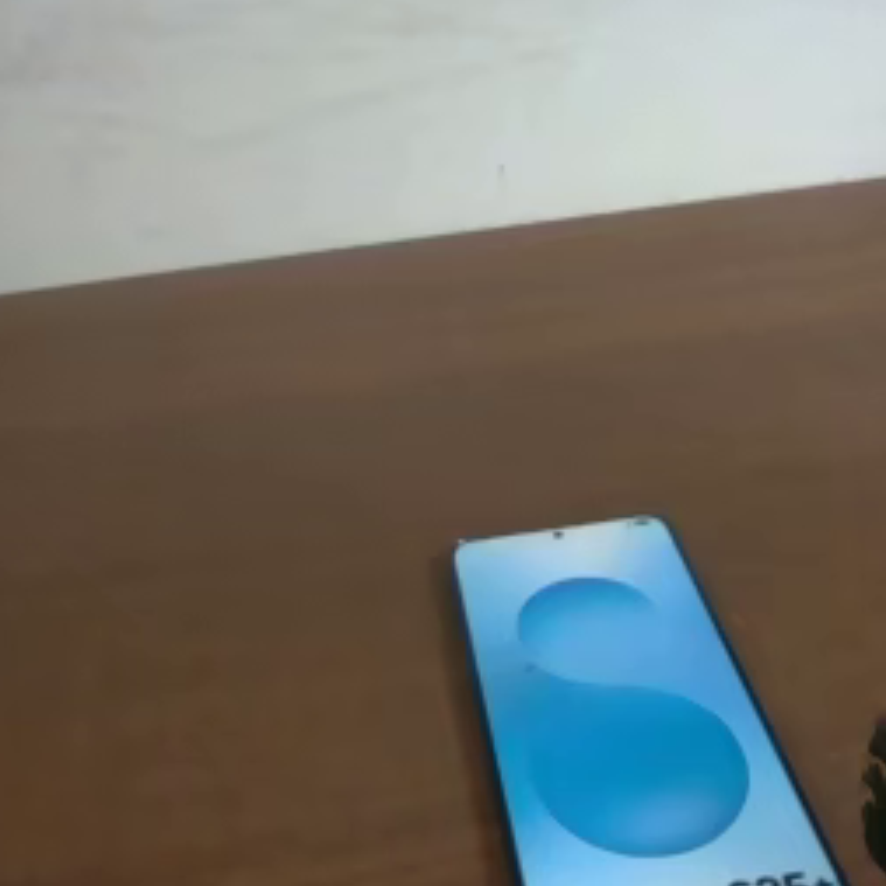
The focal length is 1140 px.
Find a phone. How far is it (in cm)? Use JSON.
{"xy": [674, 859], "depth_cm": 27.4}
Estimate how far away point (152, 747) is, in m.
0.333
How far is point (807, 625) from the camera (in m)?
0.349
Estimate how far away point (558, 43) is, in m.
0.594
